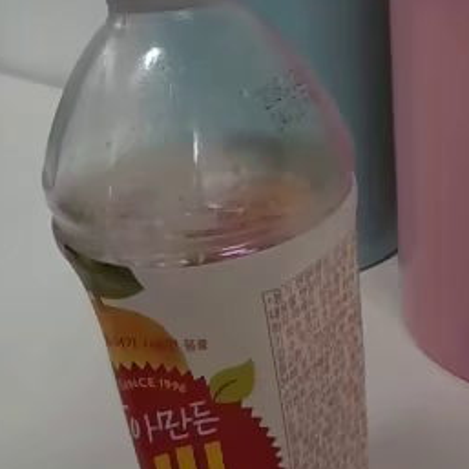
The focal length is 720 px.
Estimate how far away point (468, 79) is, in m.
0.245
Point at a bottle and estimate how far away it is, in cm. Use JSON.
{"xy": [208, 208], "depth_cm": 13.4}
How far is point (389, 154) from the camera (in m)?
0.360
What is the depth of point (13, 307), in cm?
39.2
